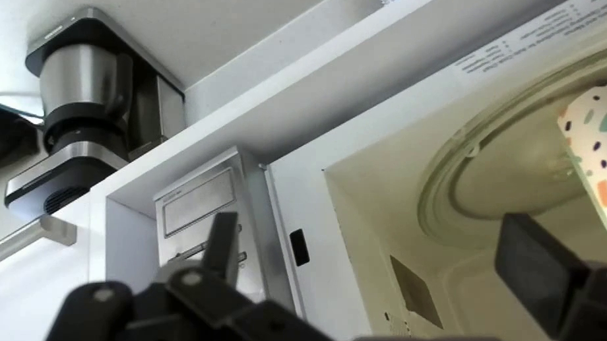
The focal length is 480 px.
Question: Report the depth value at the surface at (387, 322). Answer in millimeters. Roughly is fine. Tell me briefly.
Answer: Roughly 322 millimetres.

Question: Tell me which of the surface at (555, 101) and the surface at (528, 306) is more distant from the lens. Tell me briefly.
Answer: Farther: the surface at (555, 101)

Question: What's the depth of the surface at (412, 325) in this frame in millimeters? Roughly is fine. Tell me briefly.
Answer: About 378 millimetres.

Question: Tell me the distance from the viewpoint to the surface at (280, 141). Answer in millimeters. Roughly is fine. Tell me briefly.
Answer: Maybe 386 millimetres.

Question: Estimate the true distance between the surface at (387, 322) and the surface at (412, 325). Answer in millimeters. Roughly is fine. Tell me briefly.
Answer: roughly 66 millimetres

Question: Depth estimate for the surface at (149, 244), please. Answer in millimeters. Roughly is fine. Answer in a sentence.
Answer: I'd estimate 416 millimetres.

